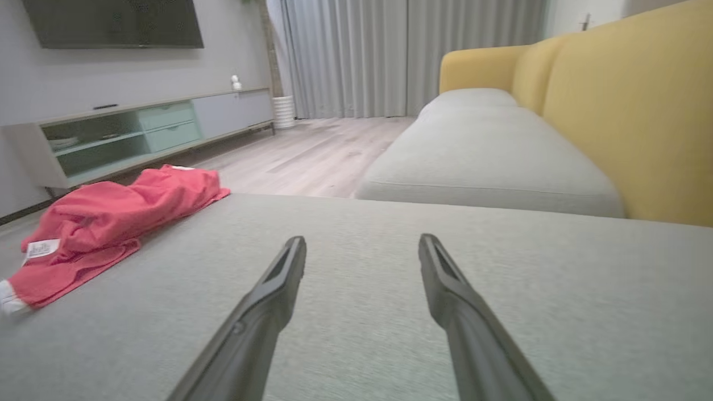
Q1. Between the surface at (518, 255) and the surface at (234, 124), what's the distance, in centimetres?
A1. 281.7 centimetres

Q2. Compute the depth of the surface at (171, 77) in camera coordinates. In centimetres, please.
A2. 238.9 centimetres

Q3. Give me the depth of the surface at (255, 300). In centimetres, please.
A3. 7.7 centimetres

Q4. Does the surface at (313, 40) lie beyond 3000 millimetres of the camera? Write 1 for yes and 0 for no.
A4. 1

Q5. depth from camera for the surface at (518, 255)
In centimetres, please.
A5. 28.4 centimetres

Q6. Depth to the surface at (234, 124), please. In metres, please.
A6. 2.666 metres

